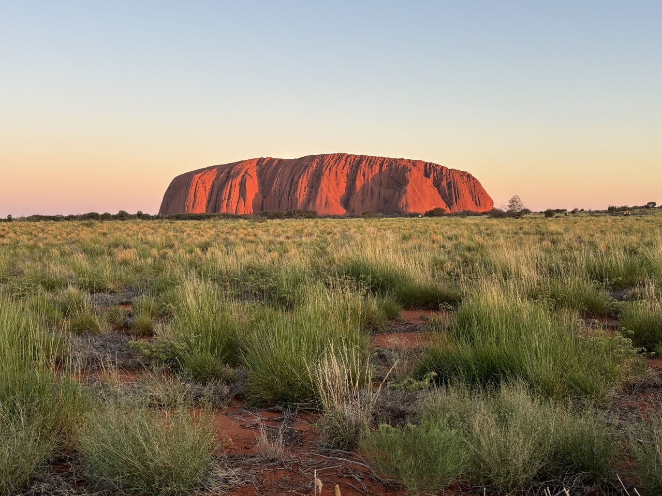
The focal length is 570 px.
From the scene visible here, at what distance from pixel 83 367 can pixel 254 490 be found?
125 inches

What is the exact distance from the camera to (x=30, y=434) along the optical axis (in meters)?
3.38

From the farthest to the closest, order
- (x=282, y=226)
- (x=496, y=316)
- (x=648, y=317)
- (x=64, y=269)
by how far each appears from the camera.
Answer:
(x=282, y=226) → (x=64, y=269) → (x=648, y=317) → (x=496, y=316)

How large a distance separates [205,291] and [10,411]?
3.71 metres

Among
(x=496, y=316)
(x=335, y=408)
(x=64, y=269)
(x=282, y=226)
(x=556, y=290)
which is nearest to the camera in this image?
(x=335, y=408)

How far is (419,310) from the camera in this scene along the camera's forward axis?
30.7ft

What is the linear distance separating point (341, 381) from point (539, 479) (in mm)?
1514

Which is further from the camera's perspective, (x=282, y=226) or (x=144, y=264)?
(x=282, y=226)

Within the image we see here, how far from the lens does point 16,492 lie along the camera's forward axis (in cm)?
306

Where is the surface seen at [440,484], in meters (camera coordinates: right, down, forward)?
(0.55, 1.19, 2.98)

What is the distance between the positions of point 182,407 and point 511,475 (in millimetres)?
1987

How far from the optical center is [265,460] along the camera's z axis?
3511 mm

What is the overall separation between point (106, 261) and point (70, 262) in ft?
3.24

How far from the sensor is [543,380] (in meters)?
4.31

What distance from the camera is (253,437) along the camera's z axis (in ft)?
13.0

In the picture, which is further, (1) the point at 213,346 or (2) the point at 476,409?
(1) the point at 213,346

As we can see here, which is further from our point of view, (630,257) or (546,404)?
(630,257)

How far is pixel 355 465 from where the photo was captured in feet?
11.3

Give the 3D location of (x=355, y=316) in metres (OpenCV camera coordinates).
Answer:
(0.29, 0.81, 6.81)

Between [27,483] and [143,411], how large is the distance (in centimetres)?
69

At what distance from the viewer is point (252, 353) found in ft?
17.0

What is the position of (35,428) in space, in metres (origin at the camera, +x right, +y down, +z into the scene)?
(-1.77, 1.08, 3.45)

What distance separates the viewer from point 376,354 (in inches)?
237
